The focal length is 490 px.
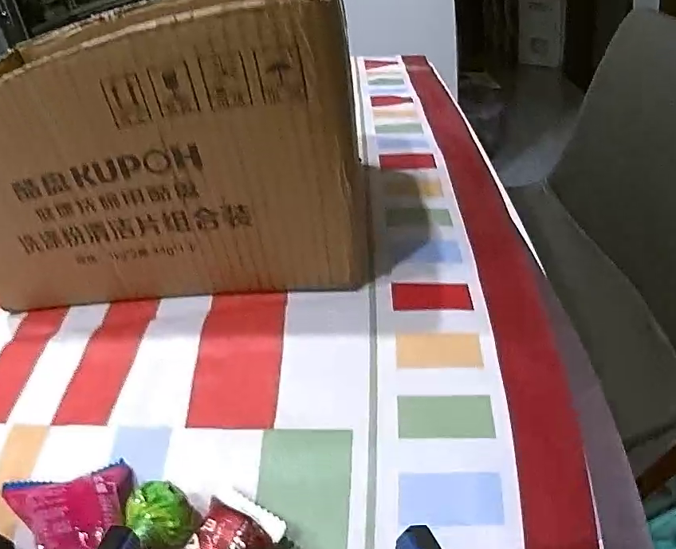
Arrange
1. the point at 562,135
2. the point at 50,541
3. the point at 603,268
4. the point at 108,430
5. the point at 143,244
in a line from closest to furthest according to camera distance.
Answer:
the point at 50,541
the point at 108,430
the point at 143,244
the point at 603,268
the point at 562,135

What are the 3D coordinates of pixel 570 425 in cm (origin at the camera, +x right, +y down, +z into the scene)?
(10.1, 5.8, 18.6)

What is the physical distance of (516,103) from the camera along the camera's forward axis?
2.471 meters

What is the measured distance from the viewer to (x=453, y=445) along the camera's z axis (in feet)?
0.601

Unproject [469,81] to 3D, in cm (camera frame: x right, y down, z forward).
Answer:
(54.5, -81.2, 187.1)

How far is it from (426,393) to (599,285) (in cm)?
52.7

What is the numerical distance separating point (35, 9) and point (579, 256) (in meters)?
3.932

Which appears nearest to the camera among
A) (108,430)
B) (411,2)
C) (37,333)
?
(108,430)

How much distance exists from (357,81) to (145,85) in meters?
0.396

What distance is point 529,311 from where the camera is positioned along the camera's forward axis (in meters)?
0.237

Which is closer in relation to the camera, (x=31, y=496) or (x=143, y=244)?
(x=31, y=496)

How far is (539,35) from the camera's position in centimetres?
291.3

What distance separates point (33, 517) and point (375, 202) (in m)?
0.265

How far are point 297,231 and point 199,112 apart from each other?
0.073 metres

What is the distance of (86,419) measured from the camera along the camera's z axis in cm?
20.4

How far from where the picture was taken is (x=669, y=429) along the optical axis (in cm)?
43.3

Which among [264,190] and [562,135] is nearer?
[264,190]

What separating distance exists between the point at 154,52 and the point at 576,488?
23.3 centimetres

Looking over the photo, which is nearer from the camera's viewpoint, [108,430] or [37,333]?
[108,430]

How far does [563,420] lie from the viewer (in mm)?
188

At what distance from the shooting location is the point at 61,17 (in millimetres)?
2814

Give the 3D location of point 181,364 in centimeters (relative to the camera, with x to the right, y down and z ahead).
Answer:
(-7.6, 4.2, 22.6)

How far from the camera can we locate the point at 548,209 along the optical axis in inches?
28.88
